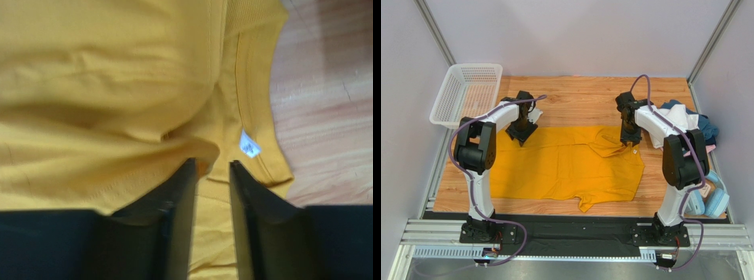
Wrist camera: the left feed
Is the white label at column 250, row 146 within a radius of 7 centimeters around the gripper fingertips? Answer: yep
